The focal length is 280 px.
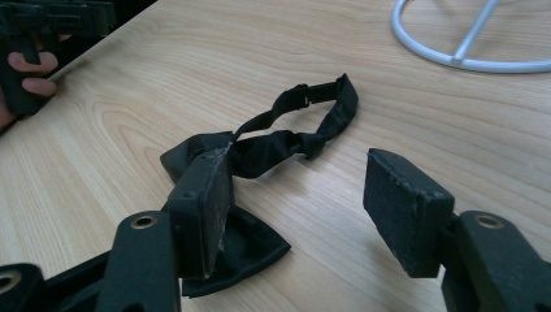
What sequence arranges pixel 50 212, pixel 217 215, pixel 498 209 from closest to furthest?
pixel 217 215 → pixel 498 209 → pixel 50 212

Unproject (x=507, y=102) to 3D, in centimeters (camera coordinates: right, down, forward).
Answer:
(11.4, -2.6, 13.8)

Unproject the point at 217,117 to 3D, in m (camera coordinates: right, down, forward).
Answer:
(-0.040, -0.027, 0.200)

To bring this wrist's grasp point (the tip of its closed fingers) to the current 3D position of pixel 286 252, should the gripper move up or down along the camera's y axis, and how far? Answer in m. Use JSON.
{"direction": "down", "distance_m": 0.037}

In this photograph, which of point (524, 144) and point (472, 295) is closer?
point (472, 295)

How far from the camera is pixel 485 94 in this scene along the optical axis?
0.144m

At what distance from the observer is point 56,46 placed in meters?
0.289

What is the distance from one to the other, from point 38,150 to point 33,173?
0.033m

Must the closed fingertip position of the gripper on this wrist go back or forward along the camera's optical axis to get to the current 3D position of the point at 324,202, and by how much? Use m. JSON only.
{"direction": "forward", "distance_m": 0.024}

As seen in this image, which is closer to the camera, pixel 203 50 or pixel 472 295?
pixel 472 295

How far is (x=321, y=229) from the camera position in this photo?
128 millimetres

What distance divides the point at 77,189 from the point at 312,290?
0.182 m

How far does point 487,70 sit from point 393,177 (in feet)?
0.391

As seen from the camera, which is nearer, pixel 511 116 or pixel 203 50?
pixel 511 116

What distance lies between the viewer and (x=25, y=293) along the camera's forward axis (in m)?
0.050

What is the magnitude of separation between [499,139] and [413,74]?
0.060m

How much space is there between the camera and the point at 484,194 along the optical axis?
4.57 inches

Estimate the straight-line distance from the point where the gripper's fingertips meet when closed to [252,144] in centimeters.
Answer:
2.9

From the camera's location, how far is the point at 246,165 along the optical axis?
136 mm

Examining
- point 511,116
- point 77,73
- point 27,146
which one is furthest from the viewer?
point 77,73

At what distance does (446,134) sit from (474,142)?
12 millimetres

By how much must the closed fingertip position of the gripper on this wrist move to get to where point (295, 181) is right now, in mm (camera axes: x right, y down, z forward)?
(2, 7, 36)

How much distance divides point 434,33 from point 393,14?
0.112 feet

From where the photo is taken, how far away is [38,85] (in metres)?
0.295

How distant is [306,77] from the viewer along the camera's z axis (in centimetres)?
19.7

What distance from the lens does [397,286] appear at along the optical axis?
10.6 centimetres

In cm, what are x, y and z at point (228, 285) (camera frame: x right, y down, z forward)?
(-2.0, 5.5, 12.0)
